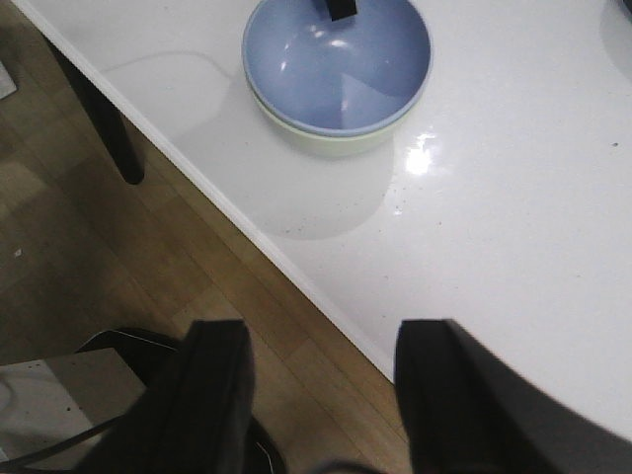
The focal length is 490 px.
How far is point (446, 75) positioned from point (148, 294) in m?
0.92

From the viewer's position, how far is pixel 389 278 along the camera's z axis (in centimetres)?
35.3

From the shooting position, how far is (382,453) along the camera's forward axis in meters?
1.01

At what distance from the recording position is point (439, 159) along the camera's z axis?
39.5 cm

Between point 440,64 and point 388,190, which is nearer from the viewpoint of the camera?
point 388,190

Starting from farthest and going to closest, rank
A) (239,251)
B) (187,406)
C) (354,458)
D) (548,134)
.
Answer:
(239,251) → (354,458) → (548,134) → (187,406)

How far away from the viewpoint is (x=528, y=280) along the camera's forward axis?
35.4cm

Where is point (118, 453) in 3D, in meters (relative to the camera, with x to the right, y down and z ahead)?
(-0.029, 0.034, 0.073)

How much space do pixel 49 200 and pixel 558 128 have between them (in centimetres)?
120.8

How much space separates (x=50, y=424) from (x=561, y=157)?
0.63 m

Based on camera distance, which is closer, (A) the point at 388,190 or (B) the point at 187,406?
(B) the point at 187,406

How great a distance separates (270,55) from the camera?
1.234ft

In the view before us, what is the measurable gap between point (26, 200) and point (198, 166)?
3.496ft

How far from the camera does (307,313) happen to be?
1.12 m

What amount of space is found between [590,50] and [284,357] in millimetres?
844

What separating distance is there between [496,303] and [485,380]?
11.26 inches

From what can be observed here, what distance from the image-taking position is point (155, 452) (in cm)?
7.3

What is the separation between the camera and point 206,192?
1.254 feet

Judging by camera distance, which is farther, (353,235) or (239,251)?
(239,251)

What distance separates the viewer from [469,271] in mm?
356

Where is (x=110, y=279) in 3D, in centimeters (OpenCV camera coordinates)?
(-48.2, 12.9, 116.2)

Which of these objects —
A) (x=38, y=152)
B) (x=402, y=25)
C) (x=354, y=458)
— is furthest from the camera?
(x=38, y=152)

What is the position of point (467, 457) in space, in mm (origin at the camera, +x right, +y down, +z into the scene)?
(23, 35, 73)
